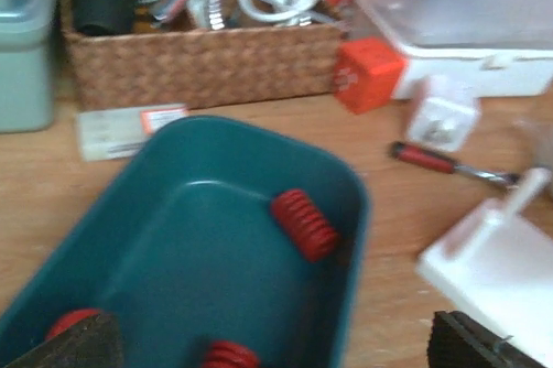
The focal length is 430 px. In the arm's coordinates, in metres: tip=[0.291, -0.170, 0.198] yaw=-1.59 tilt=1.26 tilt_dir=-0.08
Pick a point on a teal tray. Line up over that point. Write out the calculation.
Teal tray: pixel (181, 251)
Spot straight below the gripper: below the image
Offset right in the image ≈ -0.039 m
Offset up in the image ≈ 0.148 m
Image right, in the arm's axes = (cos(yaw), sin(yaw)) = (cos(-1.59), sin(-1.59)) = (-0.019, -1.000)
Image up, in the arm's axes = (-sin(yaw), cos(yaw)) = (1.000, -0.019)
Move = offset right × image right + offset up × image up = -0.039 × (-0.019, -1.000) + 0.148 × (1.000, -0.019) = (0.149, 0.036) m
Goal = tip + move = (0.291, -0.170) + (0.149, 0.036) = (0.440, -0.134) m
Distance to move = √(0.149² + 0.036²) = 0.153 m
Lined up before the move (within 0.02 m)? 0.153 ≥ 0.02, so no
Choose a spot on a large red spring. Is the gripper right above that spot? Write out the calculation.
Large red spring: pixel (313, 235)
Spot straight below the gripper: below the image
Offset right in the image ≈ 0.056 m
Offset up in the image ≈ 0.158 m
Image right, in the arm's axes = (cos(yaw), sin(yaw)) = (cos(-1.59), sin(-1.59)) = (-0.019, -1.000)
Image up, in the arm's axes = (-sin(yaw), cos(yaw)) = (1.000, -0.019)
Move = offset right × image right + offset up × image up = 0.056 × (-0.019, -1.000) + 0.158 × (1.000, -0.019) = (0.157, -0.059) m
Goal = tip + move = (0.291, -0.170) + (0.157, -0.059) = (0.448, -0.229) m
Distance to move = √(0.157² + (-0.059)²) = 0.168 m
Lined up (within 0.02 m)? 0.168 ≥ 0.02, so no
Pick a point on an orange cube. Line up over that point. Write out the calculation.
Orange cube: pixel (369, 67)
Spot straight below the gripper: below the image
Offset right in the image ≈ 0.117 m
Offset up in the image ≈ 0.354 m
Image right, in the arm's axes = (cos(yaw), sin(yaw)) = (cos(-1.59), sin(-1.59)) = (-0.019, -1.000)
Image up, in the arm's axes = (-sin(yaw), cos(yaw)) = (1.000, -0.019)
Move = offset right × image right + offset up × image up = 0.117 × (-0.019, -1.000) + 0.354 × (1.000, -0.019) = (0.352, -0.124) m
Goal = tip + move = (0.291, -0.170) + (0.352, -0.124) = (0.643, -0.294) m
Distance to move = √(0.352² + (-0.124)²) = 0.373 m
Lined up before the move (within 0.02 m)? 0.373 ≥ 0.02, so no
